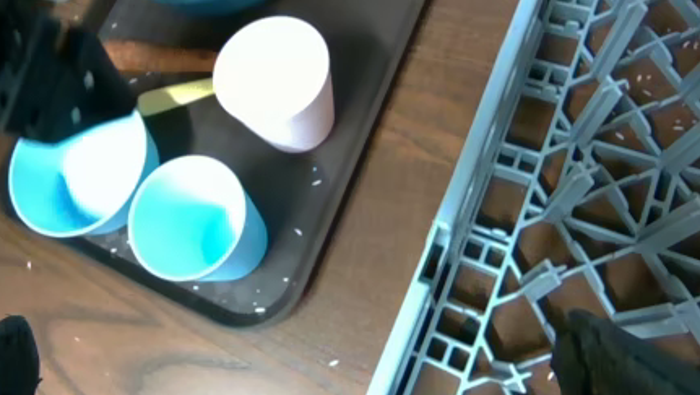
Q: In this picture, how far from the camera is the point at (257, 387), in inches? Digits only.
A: 14.3
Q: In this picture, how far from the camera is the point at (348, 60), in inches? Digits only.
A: 16.5
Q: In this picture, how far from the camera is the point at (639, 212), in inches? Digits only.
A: 13.7
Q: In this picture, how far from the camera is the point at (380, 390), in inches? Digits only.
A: 10.1
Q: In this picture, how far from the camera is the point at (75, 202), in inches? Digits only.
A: 16.4
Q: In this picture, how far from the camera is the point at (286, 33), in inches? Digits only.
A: 13.4
